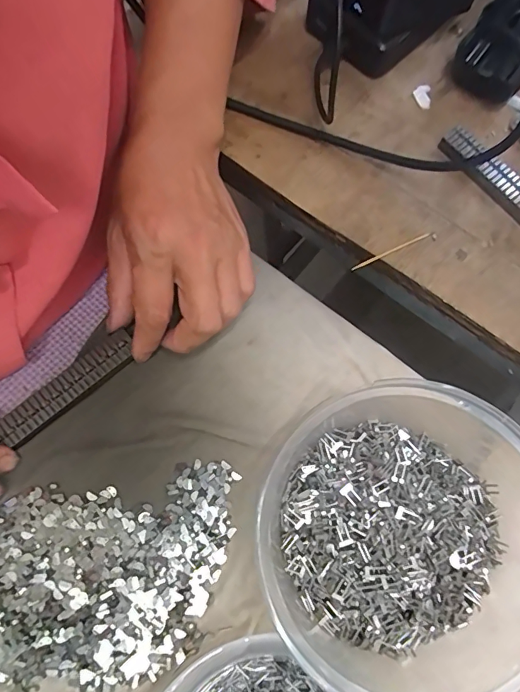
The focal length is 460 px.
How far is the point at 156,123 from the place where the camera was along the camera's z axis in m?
0.255

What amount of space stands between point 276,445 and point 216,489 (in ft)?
0.140

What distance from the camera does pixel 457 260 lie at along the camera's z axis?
0.290 m

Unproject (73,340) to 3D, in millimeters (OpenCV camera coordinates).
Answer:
(-116, -3, 292)

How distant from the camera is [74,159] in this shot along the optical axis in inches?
8.67

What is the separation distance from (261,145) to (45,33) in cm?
15.4

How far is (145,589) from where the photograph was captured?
23.4 cm

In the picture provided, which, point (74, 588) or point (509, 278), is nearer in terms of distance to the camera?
point (74, 588)

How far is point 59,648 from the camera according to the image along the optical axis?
225 millimetres

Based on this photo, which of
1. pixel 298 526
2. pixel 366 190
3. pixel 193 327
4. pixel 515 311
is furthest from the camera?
pixel 366 190

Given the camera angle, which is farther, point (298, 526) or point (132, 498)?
point (132, 498)

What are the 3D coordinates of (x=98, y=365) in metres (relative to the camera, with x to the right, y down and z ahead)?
(-0.095, 0.013, 0.275)

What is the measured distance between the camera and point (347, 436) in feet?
0.745

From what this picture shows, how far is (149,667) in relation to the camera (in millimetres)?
225

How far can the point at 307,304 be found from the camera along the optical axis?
0.311 metres

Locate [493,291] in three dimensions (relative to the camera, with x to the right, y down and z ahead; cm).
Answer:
(14.6, -3.4, 28.1)

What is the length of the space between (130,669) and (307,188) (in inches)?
11.64

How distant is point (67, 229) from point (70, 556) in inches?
6.85

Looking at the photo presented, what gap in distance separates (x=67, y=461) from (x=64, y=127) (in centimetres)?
17.0

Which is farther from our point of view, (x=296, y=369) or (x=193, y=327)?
(x=296, y=369)

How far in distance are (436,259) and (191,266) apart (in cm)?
15.6

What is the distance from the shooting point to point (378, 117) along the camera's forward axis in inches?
12.74

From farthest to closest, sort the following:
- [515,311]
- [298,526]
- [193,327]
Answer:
[515,311] > [193,327] > [298,526]
